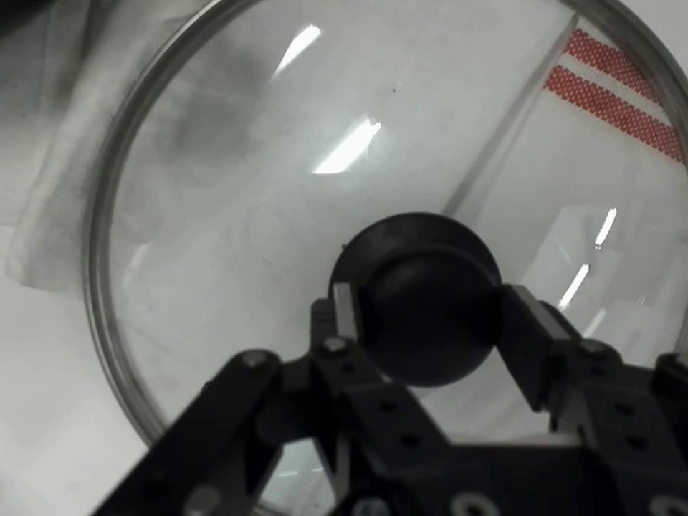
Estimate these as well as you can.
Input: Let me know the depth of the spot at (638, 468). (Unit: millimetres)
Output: 84 mm
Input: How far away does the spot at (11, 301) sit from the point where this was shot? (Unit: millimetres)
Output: 217 mm
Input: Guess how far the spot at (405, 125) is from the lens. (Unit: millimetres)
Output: 204 mm
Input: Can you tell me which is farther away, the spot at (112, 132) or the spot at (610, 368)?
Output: The spot at (112, 132)
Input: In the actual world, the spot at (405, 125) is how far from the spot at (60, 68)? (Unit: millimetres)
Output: 134 mm
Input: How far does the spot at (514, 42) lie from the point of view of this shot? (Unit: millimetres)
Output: 199 mm
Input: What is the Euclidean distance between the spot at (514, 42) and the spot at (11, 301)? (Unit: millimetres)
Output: 226 mm
